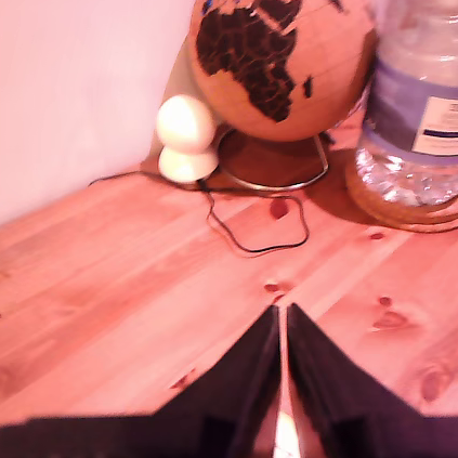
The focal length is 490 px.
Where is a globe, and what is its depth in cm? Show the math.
Pixel: (282, 43)
Opposite edges: (188, 44), (374, 44)
Size in the image = 374 - 188 = 186 px
Physical size: about 22.4 cm
Depth = focal length * physical size / size in the image = 490 * 22.4 / 186 = 59.0 cm
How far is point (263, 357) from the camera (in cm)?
10.0
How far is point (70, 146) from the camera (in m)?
0.636
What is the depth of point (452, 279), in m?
0.591
